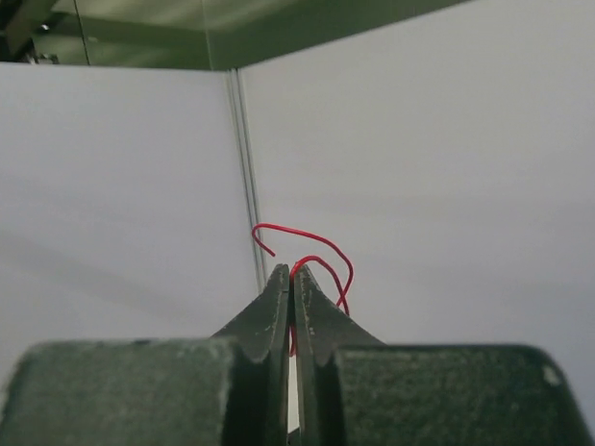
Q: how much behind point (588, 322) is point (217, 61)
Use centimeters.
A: Subtracting the depth of point (588, 322) from that of point (217, 61) gives 130.8 cm.
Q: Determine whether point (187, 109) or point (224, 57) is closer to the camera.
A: From the camera's viewpoint, the closer of point (187, 109) and point (224, 57) is point (187, 109).
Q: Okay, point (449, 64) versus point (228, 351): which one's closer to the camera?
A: Of point (449, 64) and point (228, 351), the camera is closer to point (228, 351).
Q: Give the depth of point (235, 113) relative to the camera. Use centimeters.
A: From where the picture was taken, point (235, 113) is about 111.5 cm away.
